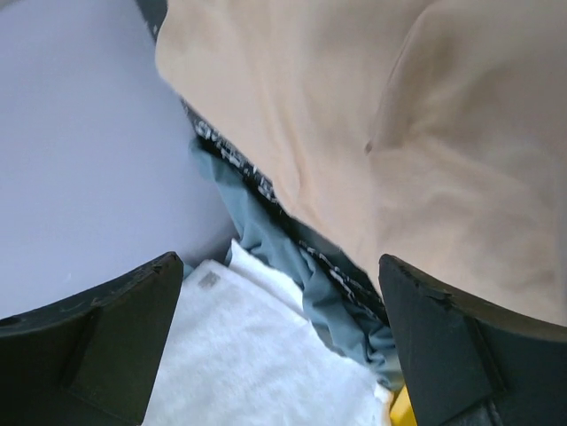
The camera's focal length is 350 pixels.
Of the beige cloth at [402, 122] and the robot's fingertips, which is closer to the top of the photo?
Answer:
the beige cloth at [402, 122]
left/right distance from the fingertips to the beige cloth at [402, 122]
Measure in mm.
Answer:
right 65
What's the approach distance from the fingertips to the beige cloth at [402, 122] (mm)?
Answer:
77
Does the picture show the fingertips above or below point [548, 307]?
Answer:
above
